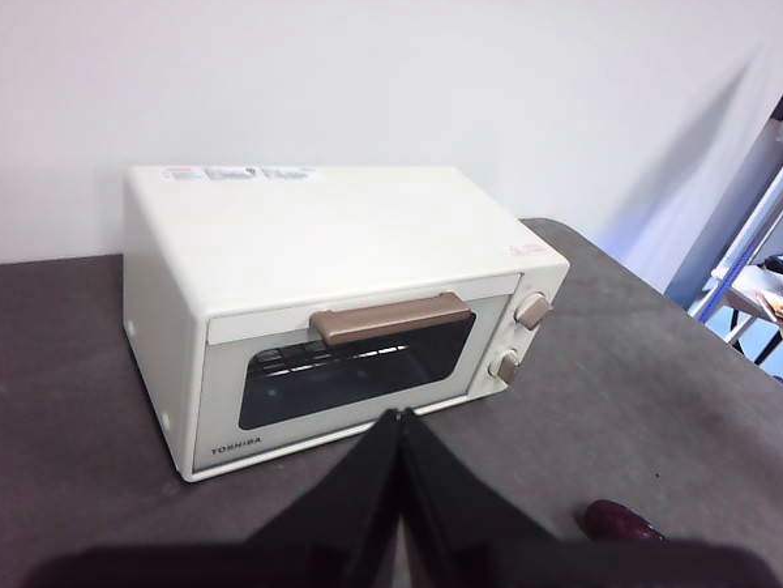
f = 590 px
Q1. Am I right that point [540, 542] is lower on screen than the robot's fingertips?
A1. Yes.

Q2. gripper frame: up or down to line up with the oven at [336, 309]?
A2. Move down.

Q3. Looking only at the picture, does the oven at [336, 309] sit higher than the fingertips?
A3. Yes.

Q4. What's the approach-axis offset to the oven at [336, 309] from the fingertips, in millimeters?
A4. About 306 mm.

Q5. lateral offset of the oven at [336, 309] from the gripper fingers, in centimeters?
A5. Should be 4.8 cm to the left.

